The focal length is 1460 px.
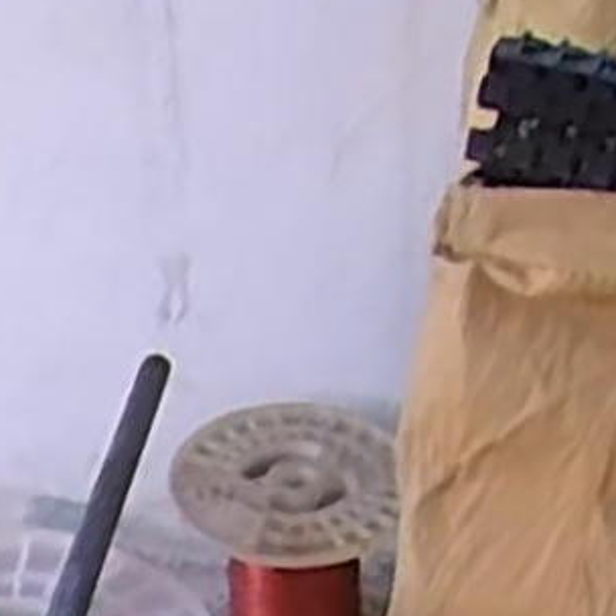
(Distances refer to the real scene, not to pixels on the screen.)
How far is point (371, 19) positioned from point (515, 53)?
41.3 centimetres

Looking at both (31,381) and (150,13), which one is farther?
(31,381)

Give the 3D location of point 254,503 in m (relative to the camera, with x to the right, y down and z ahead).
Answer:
(-0.040, 0.147, 1.091)

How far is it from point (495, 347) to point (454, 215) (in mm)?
72

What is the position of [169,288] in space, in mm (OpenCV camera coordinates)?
(-116, -16, 1223)

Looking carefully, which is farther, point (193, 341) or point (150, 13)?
point (193, 341)

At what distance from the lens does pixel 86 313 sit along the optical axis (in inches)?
49.49

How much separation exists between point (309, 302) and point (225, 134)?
154mm

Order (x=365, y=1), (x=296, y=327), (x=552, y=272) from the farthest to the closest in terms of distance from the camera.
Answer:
(x=296, y=327), (x=365, y=1), (x=552, y=272)

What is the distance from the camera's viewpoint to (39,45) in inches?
44.50

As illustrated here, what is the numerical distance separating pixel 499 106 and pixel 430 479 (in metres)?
0.18

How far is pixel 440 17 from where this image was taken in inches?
42.75

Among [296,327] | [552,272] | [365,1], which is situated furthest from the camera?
[296,327]

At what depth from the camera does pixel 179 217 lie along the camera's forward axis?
3.890 ft

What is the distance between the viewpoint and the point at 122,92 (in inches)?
44.89

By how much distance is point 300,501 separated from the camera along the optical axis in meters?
1.09

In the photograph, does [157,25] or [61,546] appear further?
[157,25]

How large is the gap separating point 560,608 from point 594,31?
367 mm

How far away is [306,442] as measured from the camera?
115.4 centimetres

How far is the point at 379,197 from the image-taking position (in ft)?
3.75

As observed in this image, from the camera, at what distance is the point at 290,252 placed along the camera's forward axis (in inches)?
46.40

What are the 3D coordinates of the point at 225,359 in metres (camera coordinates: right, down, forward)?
(-0.070, 0.044, 1.249)

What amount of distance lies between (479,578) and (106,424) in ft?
2.18
